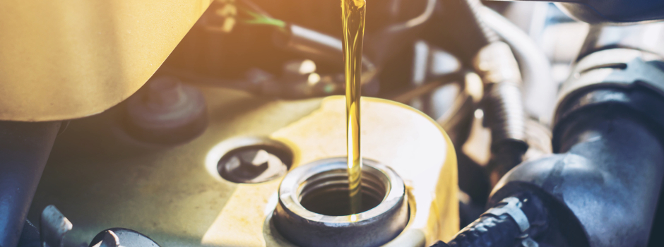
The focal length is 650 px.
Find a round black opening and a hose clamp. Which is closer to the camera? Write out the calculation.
Round black opening: at (337, 193), depth ≈ 24.4 cm
Hose clamp: at (511, 211), depth ≈ 22.0 cm
Depths: 22.0 < 24.4
Answer: hose clamp
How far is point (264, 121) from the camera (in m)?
0.282
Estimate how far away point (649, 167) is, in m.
0.243
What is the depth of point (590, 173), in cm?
23.1
